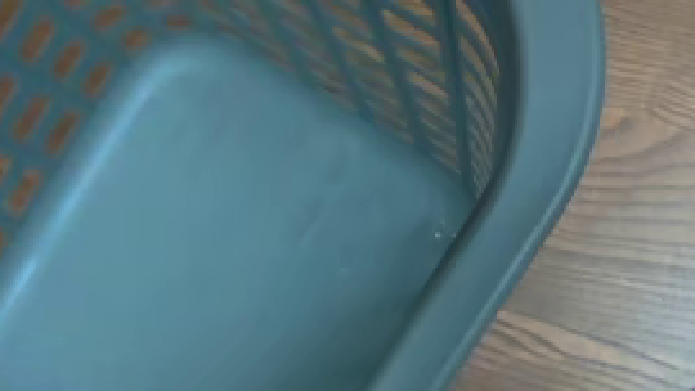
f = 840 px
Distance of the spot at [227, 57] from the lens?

Approximately 48.6 cm

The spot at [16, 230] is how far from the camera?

Approximately 48.7 cm

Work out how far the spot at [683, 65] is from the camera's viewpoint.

Approximately 44.9 cm

